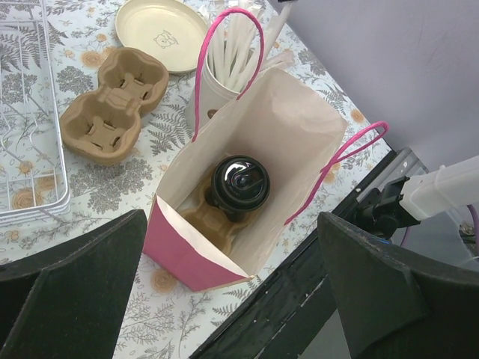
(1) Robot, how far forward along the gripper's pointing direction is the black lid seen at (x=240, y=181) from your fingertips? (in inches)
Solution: 7.6 in more.
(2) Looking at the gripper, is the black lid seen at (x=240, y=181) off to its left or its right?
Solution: Right, no doubt.
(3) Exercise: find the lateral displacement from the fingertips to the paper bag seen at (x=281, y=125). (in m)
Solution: Probably 0.063 m to the right.
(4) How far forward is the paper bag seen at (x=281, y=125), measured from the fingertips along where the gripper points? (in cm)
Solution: Approx. 22.3 cm.
